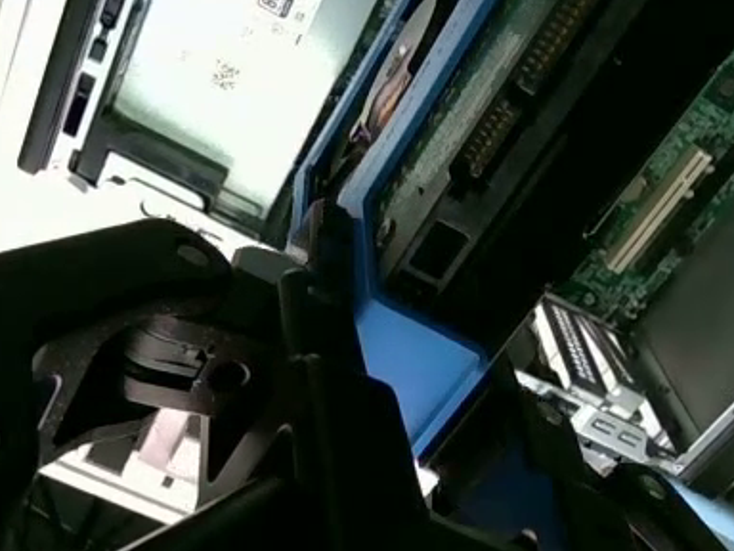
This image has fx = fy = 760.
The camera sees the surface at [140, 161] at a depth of 0.305 m.
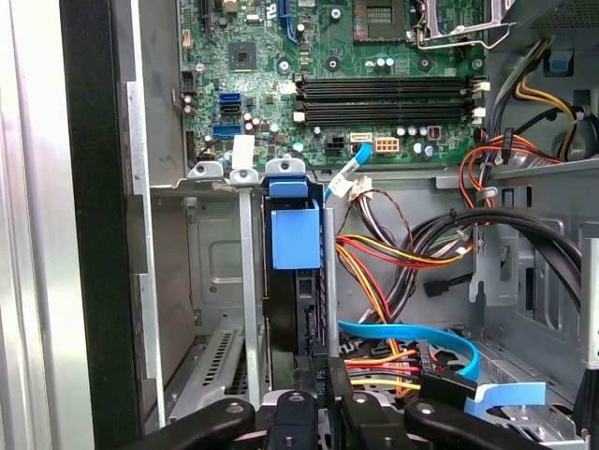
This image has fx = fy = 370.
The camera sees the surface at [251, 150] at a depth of 0.240 m.
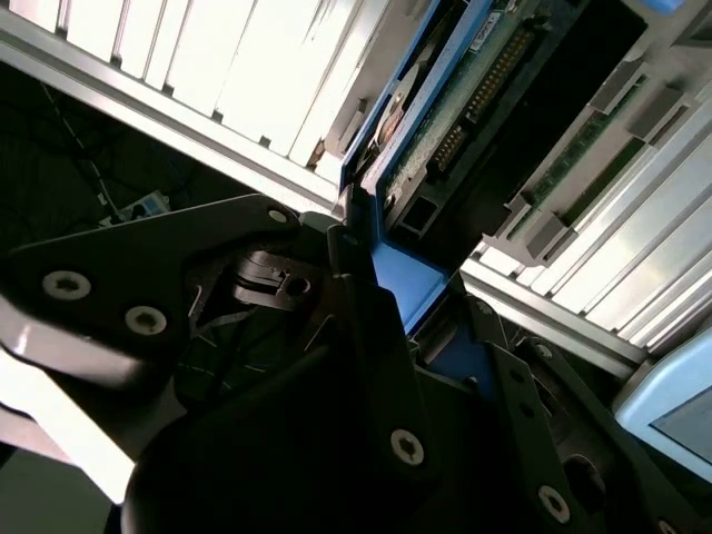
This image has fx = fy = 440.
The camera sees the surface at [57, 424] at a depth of 0.067 m.
